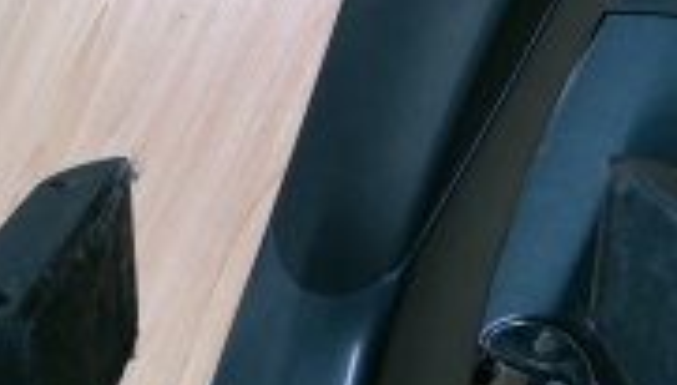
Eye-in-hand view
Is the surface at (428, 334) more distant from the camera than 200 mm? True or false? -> False
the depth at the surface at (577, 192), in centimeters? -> 18.5 cm or so.
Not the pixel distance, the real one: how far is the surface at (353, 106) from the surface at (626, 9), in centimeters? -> Around 10.2 cm.
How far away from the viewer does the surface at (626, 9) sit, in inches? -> The camera is 7.5 in from the surface at (626, 9).
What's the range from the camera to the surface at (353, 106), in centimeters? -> Roughly 11.9 cm.
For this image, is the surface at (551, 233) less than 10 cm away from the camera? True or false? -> False
